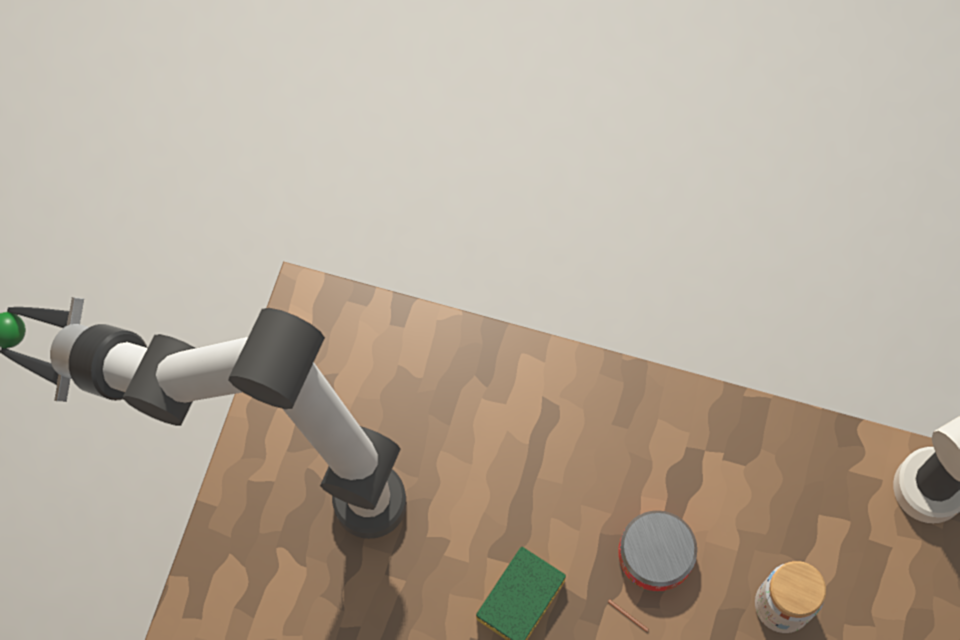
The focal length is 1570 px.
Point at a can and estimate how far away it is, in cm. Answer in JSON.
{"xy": [657, 550], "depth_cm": 172.1}
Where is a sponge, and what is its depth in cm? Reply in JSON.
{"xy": [520, 596], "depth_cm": 171.2}
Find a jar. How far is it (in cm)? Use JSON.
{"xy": [790, 597], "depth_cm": 164.0}
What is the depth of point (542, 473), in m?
1.79
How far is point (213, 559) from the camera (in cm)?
175.5
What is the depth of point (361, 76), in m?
2.94
